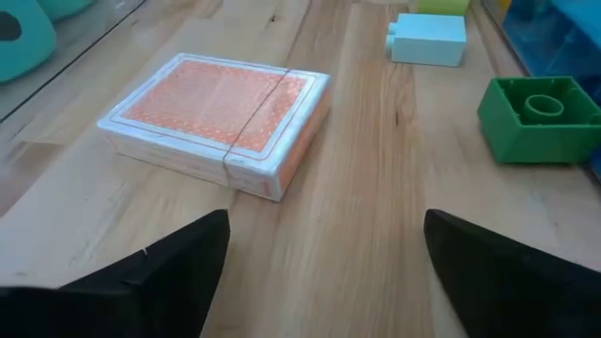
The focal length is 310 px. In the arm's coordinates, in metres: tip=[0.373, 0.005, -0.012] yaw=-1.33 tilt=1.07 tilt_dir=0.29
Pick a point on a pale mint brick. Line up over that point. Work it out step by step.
Pale mint brick: at (427, 38)
Where the gripper would land: (330, 225)
Offset right in the image: about 0.056 m
Offset up in the image: about 0.093 m
Image right, in the arm's axes = (cos(yaw), sin(yaw)) = (cos(-1.33), sin(-1.33)) = (0.238, -0.971)
Image up, in the arm's axes = (-sin(yaw), cos(yaw)) = (0.971, 0.238)
Move = offset right * image right + offset up * image up = 0.056 * (0.238, -0.971) + 0.093 * (0.971, 0.238) = (0.104, -0.032) m
New position = tip + move = (0.373, 0.005) + (0.104, -0.032) = (0.477, -0.027) m
Distance to move = sqrt(0.104^2 + (-0.032)^2) = 0.109 m
Already lined up (within 0.02 m)? 0.109 >= 0.02, so no
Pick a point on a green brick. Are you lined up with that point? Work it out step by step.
Green brick: at (538, 118)
Where the gripper would land: (330, 225)
Offset right in the image: about 0.078 m
Offset up in the image: about 0.029 m
Image right, in the arm's axes = (cos(yaw), sin(yaw)) = (cos(-1.33), sin(-1.33)) = (0.238, -0.971)
Image up, in the arm's axes = (-sin(yaw), cos(yaw)) = (0.971, 0.238)
Move = offset right * image right + offset up * image up = 0.078 * (0.238, -0.971) + 0.029 * (0.971, 0.238) = (0.047, -0.069) m
New position = tip + move = (0.373, 0.005) + (0.047, -0.069) = (0.420, -0.064) m
Distance to move = sqrt(0.047^2 + (-0.069)^2) = 0.083 m
Lined up (within 0.02 m)? 0.083 >= 0.02, so no
